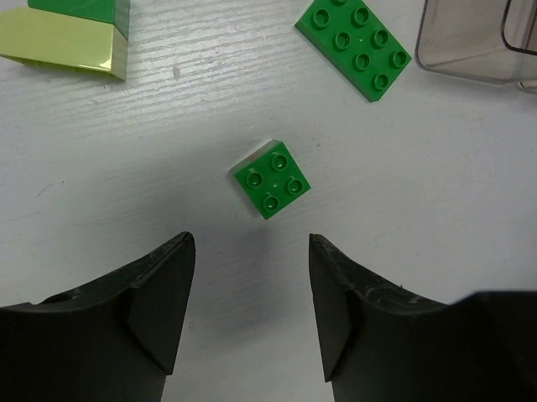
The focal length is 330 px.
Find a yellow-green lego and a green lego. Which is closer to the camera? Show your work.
Yellow-green lego: pixel (36, 37), depth ≈ 13.0 cm
Green lego: pixel (346, 31), depth ≈ 17.2 cm
Depths: 13.0 < 17.2
Closer to the camera: yellow-green lego
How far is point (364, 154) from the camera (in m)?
0.21
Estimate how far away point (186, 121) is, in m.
0.18
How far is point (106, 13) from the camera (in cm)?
13.3
